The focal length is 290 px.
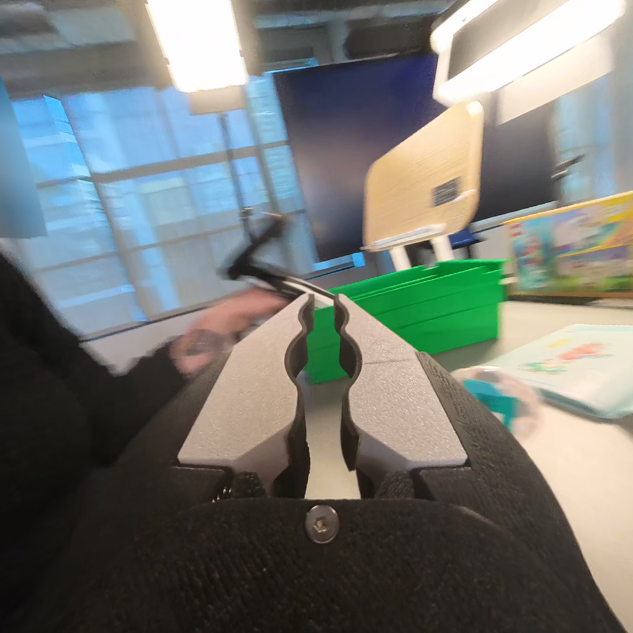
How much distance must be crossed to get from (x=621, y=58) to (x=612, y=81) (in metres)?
0.214

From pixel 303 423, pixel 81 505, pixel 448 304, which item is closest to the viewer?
pixel 303 423

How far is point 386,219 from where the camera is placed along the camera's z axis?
736 mm

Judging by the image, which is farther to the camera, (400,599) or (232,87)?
(232,87)

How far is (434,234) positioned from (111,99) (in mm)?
3324

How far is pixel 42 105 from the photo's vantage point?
2523 millimetres

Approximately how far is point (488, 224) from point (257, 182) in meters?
2.443

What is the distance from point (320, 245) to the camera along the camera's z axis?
5.451ft

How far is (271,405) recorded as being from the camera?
0.077 m

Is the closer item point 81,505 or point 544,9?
point 81,505

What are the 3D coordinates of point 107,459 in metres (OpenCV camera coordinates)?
(-0.243, 0.167, 0.344)

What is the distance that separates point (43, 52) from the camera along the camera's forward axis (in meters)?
2.297

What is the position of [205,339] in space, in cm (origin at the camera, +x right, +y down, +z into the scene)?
(-15.2, 3.1, 40.5)

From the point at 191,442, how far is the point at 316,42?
3779 millimetres

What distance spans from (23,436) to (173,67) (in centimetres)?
108.4

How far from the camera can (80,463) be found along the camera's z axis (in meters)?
0.278

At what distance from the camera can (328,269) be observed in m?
3.165

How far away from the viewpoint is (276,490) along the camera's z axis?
205 mm

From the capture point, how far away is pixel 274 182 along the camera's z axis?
2.973 m

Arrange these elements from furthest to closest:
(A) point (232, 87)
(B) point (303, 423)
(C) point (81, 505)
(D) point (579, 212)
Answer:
(A) point (232, 87) → (D) point (579, 212) → (C) point (81, 505) → (B) point (303, 423)

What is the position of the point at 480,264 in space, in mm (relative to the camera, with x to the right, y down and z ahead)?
(234, -74, 407)

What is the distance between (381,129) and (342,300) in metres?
1.852

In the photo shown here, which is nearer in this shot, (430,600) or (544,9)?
(430,600)
